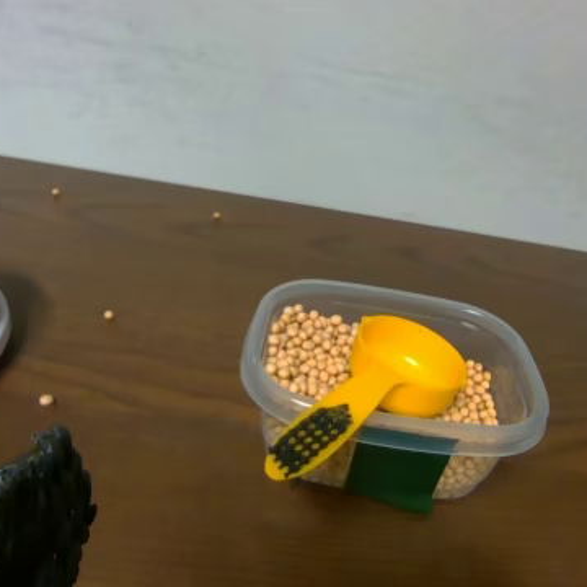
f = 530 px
how far forward along the tool axis is the container at (473, 328) relative to the finger tips
a. 22 centimetres
b. 33 centimetres
-> a.
Would you say the container at (473, 328) is left or right of the gripper?
a. left
b. right
-> b.
how far forward along the tool axis is the yellow scoop at (408, 380) relative to the finger tips
a. 15 centimetres
b. 8 centimetres
-> a.
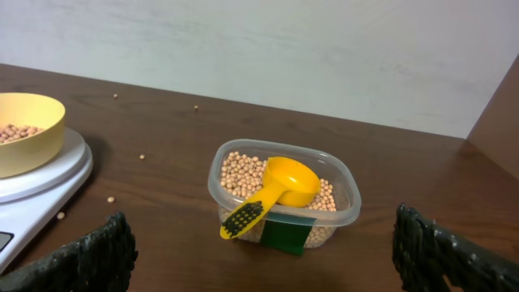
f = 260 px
how far forward along the tool axis is the bowl at (33, 109) relative to the finger tips
a. 11 centimetres
b. 23 centimetres
-> b.
Would you say the container at (330, 169) is left or right of the gripper?
a. left
b. right
-> b.
how far forward along the tool axis is the container at (330, 169) relative to the finger tips
a. 21 centimetres
b. 43 centimetres
-> a.
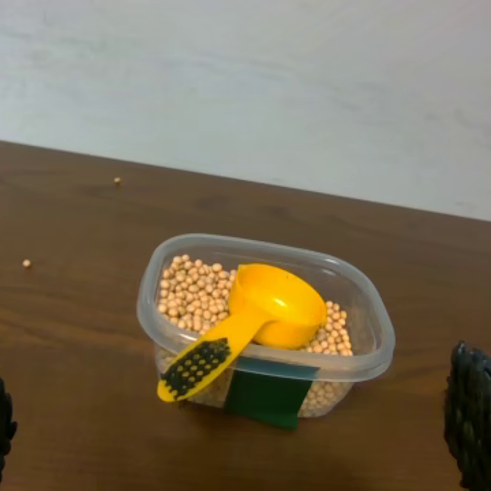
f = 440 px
how far forward along the tool axis is the container at (344, 285) relative to the finger tips
a. 5 centimetres
b. 10 centimetres
c. 21 centimetres
d. 2 centimetres
-> c.
Would you say the container at (344, 285) is left or right of the gripper?
a. right
b. left
-> a.
how far forward along the tool axis is the yellow scoop at (277, 318) relative to the finger tips
a. 15 centimetres
b. 23 centimetres
c. 35 centimetres
-> a.
